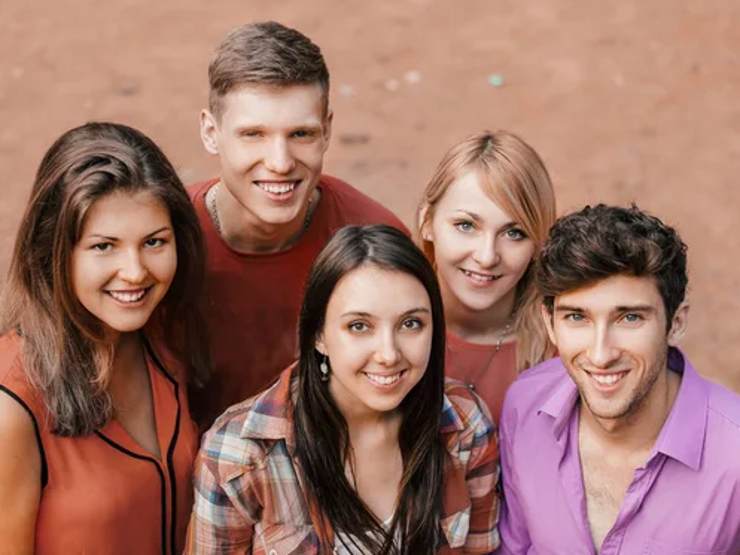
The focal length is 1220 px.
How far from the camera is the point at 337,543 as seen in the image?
11.3 feet

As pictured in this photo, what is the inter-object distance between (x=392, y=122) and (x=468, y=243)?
393 centimetres

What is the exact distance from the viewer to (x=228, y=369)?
14.0ft

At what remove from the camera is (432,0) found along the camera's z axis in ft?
29.9

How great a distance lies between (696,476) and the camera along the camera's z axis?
10.9ft

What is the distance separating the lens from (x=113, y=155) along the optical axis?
133 inches

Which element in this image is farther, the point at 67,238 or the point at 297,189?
the point at 297,189

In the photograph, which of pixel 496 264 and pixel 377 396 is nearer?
pixel 377 396

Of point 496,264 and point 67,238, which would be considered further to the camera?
point 496,264

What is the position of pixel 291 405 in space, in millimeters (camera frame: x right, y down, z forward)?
(-223, 362, 3449)

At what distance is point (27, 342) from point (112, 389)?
32 centimetres

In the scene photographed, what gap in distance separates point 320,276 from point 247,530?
2.51ft

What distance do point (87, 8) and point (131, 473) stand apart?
621cm

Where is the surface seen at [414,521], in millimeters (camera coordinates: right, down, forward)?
(126, 691, 3453)

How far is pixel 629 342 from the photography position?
3292 millimetres

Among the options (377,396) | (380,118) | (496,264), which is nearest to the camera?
(377,396)

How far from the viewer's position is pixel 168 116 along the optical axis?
25.8ft

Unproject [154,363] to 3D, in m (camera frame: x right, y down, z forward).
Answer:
(-0.67, 0.27, 3.77)

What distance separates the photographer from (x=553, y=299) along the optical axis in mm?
3469

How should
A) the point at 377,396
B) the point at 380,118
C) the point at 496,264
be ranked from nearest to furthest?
the point at 377,396, the point at 496,264, the point at 380,118

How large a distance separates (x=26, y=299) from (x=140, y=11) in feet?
19.5

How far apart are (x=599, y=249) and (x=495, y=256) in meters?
0.72

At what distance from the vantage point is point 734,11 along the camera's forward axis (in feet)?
29.1
